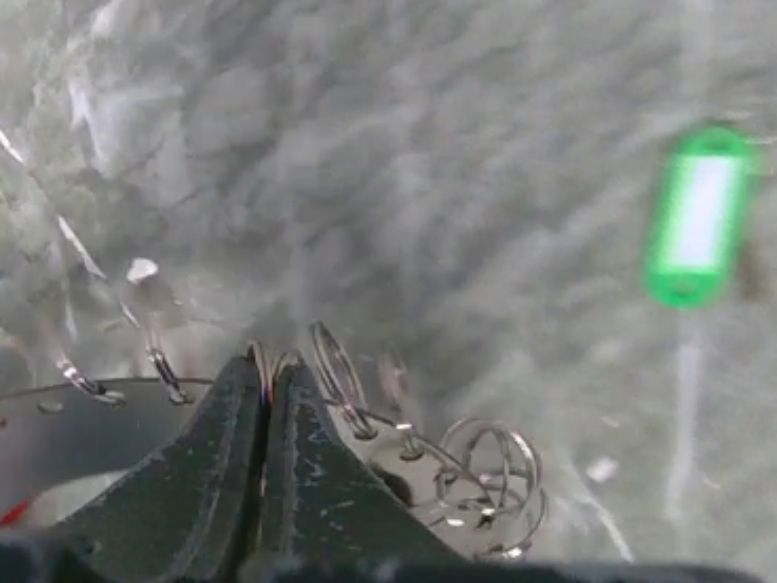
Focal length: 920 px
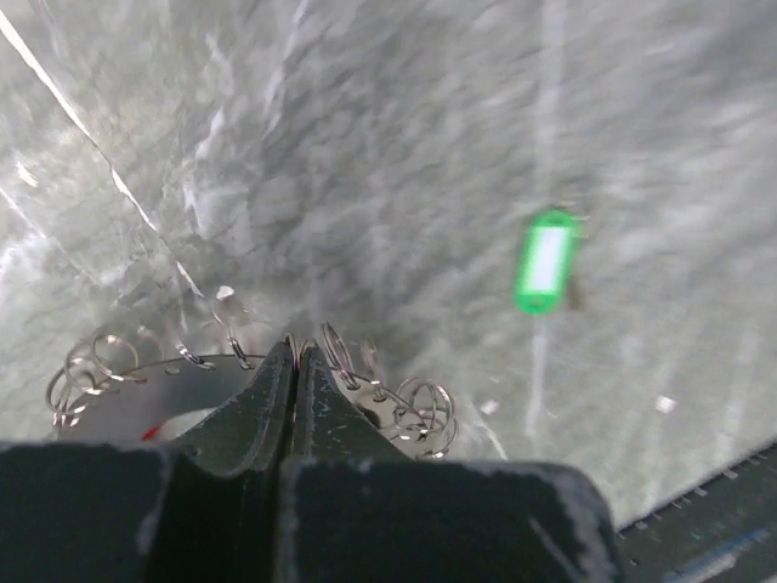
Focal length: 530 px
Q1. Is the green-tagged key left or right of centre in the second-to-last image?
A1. Right

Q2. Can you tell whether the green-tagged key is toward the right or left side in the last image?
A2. Right

